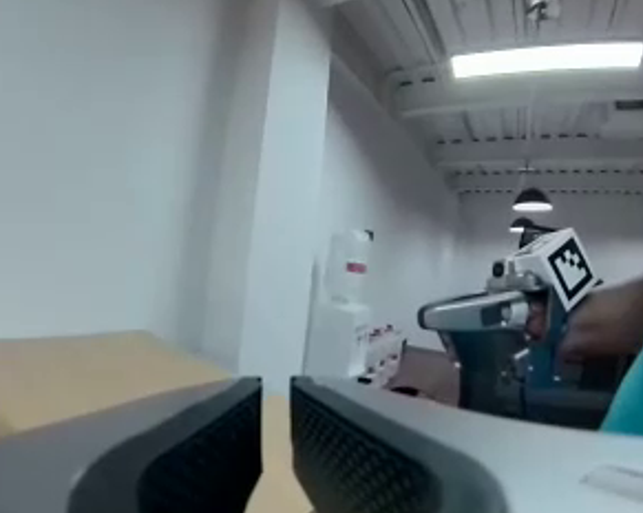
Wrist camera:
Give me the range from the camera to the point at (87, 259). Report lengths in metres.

0.95

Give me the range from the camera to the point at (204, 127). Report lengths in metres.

1.31

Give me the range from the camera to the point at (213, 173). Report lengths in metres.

1.39

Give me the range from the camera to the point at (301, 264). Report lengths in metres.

1.67

